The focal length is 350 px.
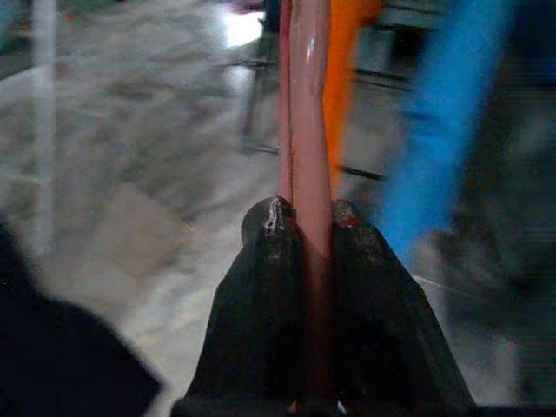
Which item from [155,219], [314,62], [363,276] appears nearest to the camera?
[363,276]

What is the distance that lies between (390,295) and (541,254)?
0.934 meters

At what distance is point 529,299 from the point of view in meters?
0.810

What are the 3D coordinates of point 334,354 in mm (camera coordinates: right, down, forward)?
(11, 29, 68)

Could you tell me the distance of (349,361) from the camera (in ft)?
0.205

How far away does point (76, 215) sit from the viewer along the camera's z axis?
0.984 m

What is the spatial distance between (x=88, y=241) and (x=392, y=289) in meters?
1.018

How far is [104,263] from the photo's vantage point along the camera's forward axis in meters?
0.889

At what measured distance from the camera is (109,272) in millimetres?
874

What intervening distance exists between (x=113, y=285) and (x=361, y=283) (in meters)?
0.912

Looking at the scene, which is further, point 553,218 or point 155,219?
point 155,219

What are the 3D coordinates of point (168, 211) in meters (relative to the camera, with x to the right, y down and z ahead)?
(-0.320, 0.023, 1.016)

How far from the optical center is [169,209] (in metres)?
1.019

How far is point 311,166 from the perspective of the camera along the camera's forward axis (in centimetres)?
8.5

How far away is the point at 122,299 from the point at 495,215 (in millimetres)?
981

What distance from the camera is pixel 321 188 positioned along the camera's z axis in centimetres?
8.3

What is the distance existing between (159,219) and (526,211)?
3.094 feet

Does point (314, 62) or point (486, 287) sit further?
point (486, 287)

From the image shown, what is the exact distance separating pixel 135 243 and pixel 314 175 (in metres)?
0.940

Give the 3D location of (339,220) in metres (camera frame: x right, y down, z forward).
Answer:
(0.014, 0.004, 0.081)

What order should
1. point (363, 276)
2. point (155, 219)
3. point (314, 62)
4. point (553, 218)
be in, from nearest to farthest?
point (363, 276) → point (314, 62) → point (553, 218) → point (155, 219)

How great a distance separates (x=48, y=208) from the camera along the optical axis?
2.819 feet
